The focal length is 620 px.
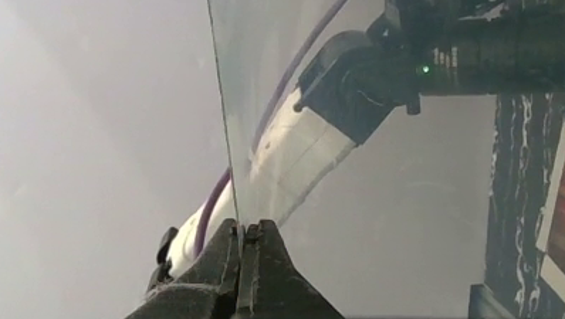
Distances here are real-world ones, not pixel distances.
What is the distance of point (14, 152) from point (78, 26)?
199 mm

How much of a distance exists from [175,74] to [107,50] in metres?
0.099

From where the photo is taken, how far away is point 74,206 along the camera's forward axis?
0.872m

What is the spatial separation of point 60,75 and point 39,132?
0.280ft

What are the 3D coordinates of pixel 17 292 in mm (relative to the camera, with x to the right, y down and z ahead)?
(-384, 193, 886)

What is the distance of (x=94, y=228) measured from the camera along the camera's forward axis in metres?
0.877

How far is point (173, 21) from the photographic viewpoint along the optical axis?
0.843m

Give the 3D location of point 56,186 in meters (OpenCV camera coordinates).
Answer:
(-0.321, 0.038, 0.867)

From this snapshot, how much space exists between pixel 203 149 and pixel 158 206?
10.4 cm

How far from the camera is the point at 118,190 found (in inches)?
34.28

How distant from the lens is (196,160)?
2.851 feet

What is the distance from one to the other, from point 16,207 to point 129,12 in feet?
1.052

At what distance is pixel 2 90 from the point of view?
2.777ft

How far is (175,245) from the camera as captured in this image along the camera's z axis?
521 mm

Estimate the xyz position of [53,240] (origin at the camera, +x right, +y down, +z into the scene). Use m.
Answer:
(-0.329, 0.116, 0.877)

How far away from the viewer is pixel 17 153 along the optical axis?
85.9 centimetres

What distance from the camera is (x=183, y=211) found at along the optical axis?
0.878 meters
